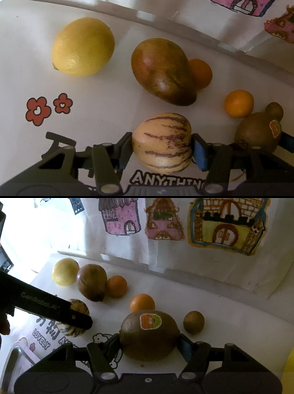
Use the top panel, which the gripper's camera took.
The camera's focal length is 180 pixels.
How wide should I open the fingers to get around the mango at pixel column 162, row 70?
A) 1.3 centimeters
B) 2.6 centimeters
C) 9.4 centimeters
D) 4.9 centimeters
D
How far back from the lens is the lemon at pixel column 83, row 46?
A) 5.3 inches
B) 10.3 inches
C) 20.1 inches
A
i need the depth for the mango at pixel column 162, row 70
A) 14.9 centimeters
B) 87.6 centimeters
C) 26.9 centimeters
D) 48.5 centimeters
A
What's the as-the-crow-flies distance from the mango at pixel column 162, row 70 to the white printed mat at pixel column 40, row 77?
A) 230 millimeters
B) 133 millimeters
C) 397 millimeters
B
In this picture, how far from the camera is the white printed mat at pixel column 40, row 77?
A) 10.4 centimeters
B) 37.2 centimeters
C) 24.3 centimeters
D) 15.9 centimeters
D
